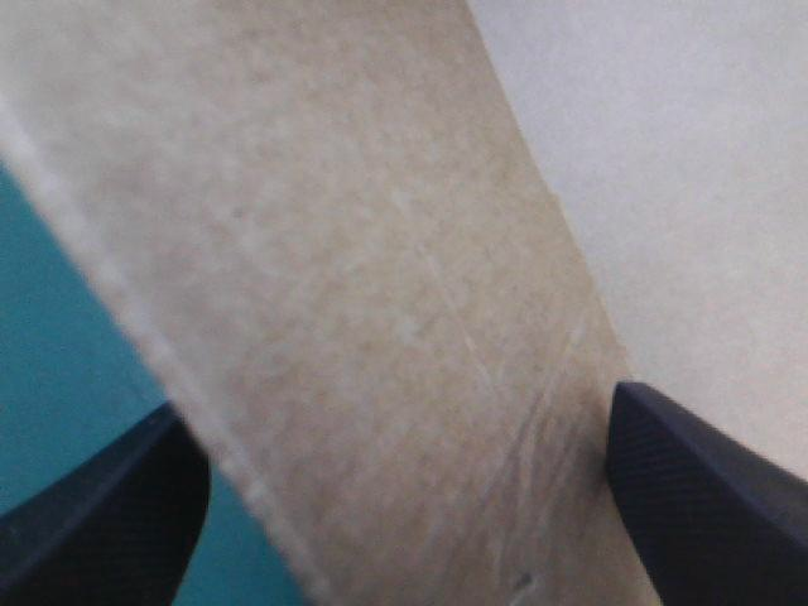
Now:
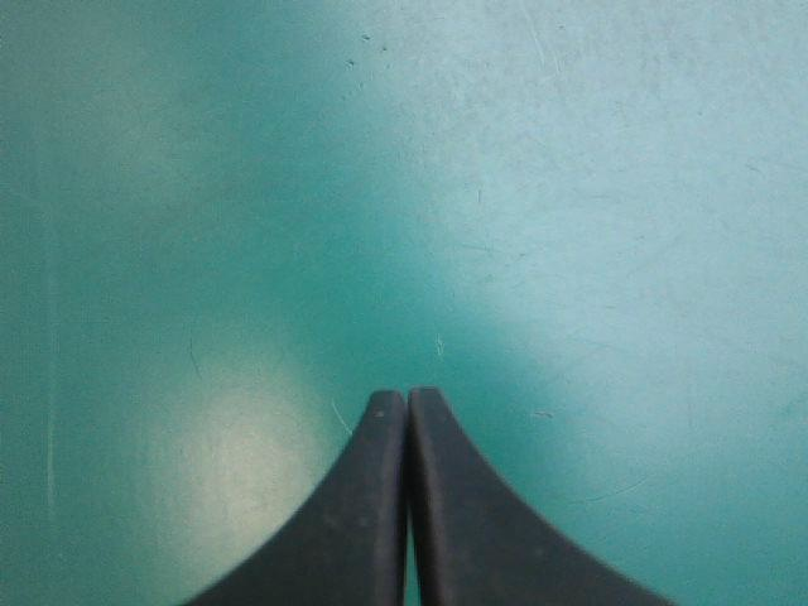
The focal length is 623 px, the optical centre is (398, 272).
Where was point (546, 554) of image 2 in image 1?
on the gripper
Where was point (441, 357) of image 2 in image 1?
out of view
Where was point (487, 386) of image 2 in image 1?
out of view
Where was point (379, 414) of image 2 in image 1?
on the gripper
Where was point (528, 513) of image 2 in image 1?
on the gripper
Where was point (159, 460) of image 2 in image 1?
out of view
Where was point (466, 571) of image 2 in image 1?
on the gripper
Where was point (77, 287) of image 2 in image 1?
out of view
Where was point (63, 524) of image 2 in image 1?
out of view
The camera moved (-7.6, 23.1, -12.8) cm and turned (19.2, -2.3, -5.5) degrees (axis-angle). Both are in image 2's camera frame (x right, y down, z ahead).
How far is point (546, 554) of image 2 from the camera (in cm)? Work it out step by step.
Match in image 1: it moves with the camera, so can't triangulate
Estimated depth ~ 6.6 cm
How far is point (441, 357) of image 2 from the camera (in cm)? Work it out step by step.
Match in image 1: out of view, so can't triangulate
Estimated depth ~ 27.4 cm
